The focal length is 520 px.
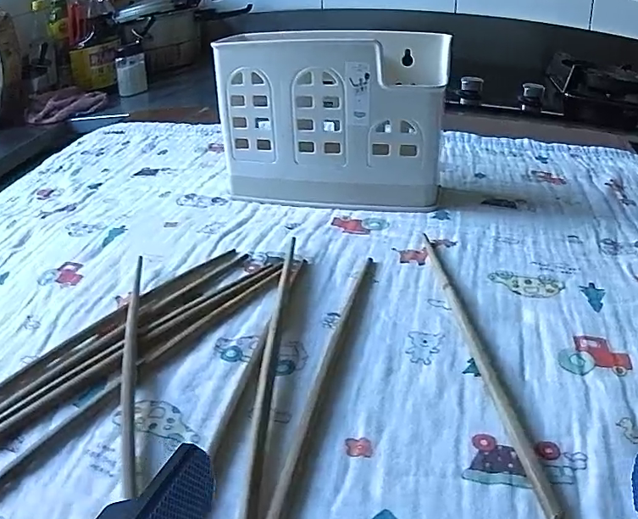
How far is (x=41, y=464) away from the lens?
0.22 meters

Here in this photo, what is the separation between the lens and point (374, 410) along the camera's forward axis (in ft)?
0.80

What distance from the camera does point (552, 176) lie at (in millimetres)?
497

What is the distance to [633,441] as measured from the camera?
0.21 meters

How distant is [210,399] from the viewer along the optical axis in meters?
0.26

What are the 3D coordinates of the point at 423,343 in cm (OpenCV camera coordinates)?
(5.8, 4.6, 28.4)

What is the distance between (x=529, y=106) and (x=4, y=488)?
87.8cm

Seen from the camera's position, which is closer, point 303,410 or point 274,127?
point 303,410

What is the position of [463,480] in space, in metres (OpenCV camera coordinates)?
(0.060, 0.095, 0.203)

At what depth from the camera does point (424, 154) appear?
0.41 metres

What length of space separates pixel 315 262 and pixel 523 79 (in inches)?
34.07

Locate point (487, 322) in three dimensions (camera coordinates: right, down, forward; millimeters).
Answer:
(99, 37, 295)

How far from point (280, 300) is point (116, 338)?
106 mm

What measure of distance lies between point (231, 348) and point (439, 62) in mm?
288

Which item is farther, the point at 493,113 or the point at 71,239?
the point at 493,113

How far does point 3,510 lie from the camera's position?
0.651 feet

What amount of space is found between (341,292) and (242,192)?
0.18 m

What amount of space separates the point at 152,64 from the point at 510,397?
117.1 centimetres

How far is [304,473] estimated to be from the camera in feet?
0.70

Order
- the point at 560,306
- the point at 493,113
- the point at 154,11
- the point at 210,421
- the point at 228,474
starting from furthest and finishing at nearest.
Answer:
the point at 154,11, the point at 493,113, the point at 560,306, the point at 210,421, the point at 228,474

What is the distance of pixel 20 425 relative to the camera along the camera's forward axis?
0.803 ft

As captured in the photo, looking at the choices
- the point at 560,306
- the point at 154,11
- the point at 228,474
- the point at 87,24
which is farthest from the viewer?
the point at 154,11

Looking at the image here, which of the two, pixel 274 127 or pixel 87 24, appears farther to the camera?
pixel 87 24
